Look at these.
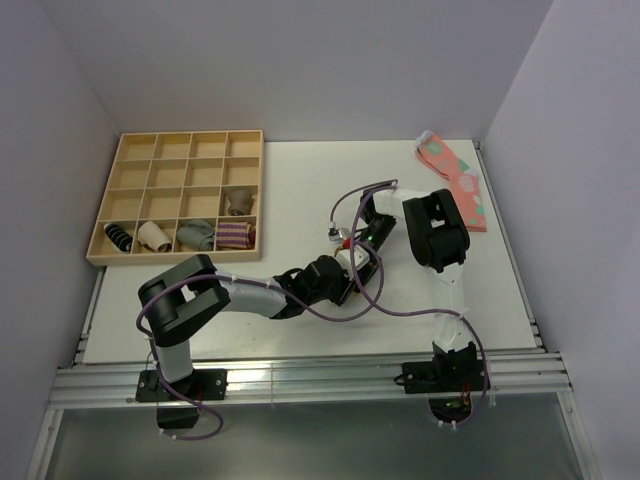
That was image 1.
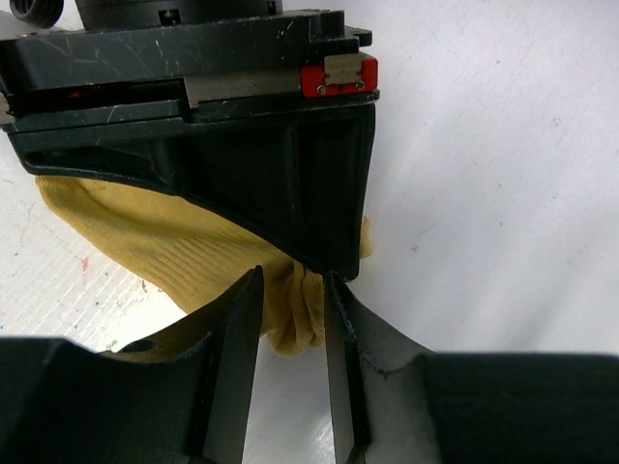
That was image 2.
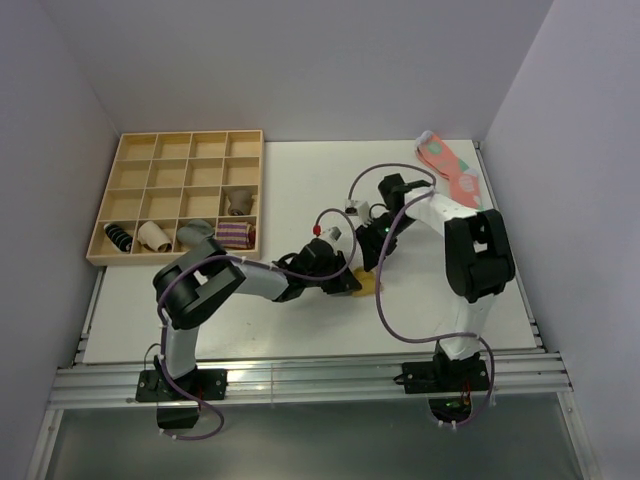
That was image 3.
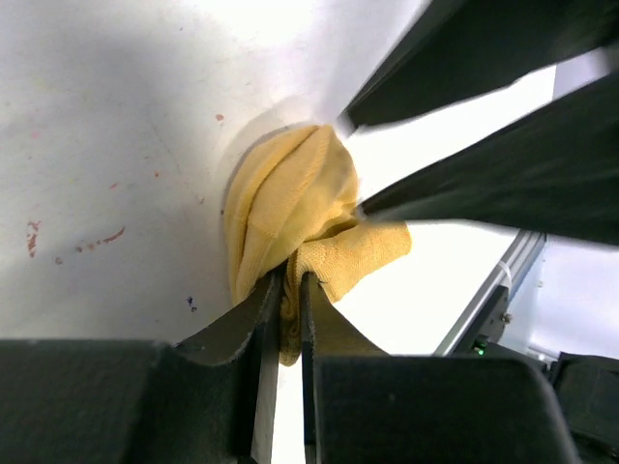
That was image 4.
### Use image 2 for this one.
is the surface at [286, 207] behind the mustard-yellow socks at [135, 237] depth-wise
No

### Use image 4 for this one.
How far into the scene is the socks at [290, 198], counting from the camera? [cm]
Approximately 12.3 cm

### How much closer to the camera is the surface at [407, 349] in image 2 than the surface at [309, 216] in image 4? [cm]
5.3 cm

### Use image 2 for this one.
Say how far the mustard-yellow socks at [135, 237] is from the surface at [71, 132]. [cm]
Approximately 7.0 cm

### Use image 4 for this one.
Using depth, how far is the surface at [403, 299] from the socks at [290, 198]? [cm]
Approximately 15.5 cm

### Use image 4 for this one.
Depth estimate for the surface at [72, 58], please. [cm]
Approximately 9.0 cm

